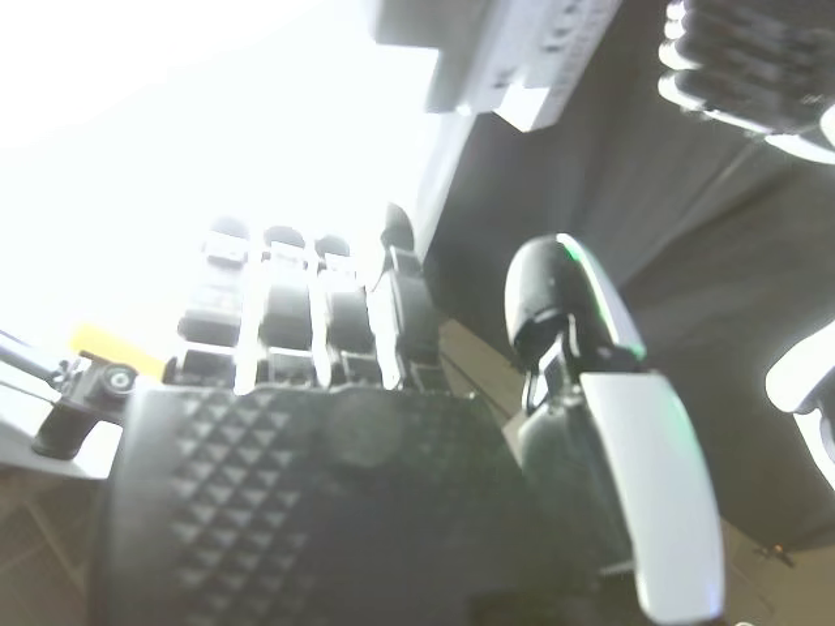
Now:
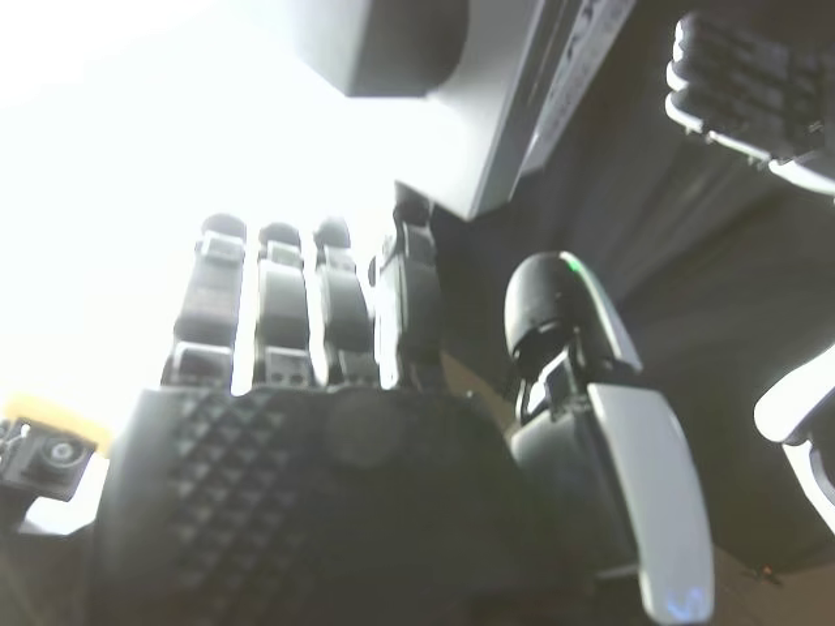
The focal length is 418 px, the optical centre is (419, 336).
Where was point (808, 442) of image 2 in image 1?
[817, 411]
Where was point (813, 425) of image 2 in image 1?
[823, 394]
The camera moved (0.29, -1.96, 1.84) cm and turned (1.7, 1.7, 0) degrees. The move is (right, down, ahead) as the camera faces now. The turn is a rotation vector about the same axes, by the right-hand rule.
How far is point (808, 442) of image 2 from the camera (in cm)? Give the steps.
Same point in image 1: (817, 411)
Lens distortion: too large to triangulate
Depth ≈ 38.9 cm
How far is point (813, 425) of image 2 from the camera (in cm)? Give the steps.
Same point in image 1: (823, 394)
Lens distortion: too large to triangulate
Depth ≈ 38.9 cm
